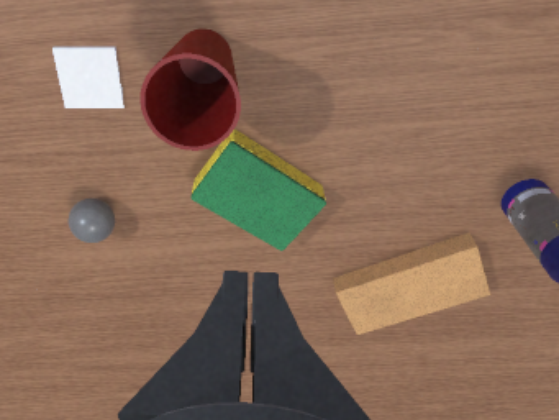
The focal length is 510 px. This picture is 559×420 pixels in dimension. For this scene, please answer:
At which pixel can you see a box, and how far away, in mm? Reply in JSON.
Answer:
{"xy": [413, 284], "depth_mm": 524}

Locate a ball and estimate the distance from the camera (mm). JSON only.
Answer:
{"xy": [92, 220], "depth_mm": 452}

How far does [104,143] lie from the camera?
0.453 metres

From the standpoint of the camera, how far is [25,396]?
64.3 centimetres

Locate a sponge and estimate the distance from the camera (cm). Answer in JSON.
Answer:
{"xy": [258, 191], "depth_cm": 44.8}

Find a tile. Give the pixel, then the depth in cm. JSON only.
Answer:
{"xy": [89, 77], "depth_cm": 41.7}

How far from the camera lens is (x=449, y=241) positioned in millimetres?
520

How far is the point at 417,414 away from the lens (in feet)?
2.236

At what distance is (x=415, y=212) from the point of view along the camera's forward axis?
1.659 ft

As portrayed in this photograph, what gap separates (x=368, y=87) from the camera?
1.430ft

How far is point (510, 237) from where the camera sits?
0.526 meters

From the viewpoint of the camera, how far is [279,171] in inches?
17.40

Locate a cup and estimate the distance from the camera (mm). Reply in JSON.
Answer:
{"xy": [192, 92], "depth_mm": 407}
